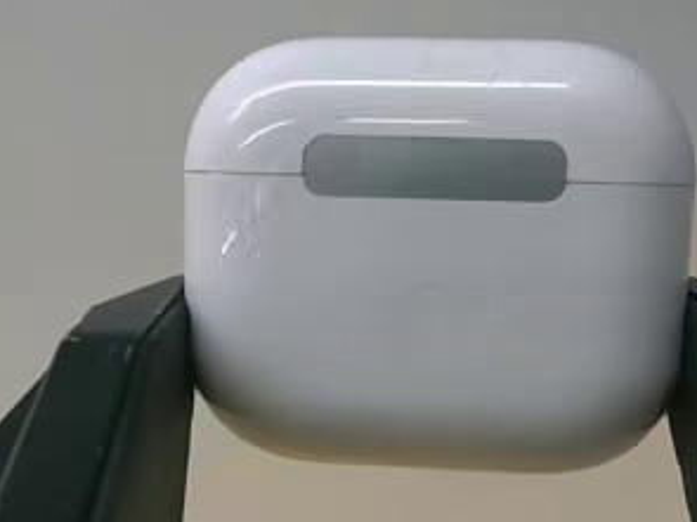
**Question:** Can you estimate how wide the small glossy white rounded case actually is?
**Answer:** 1.9 inches.

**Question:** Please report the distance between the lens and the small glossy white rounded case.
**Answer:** 3.5 inches.

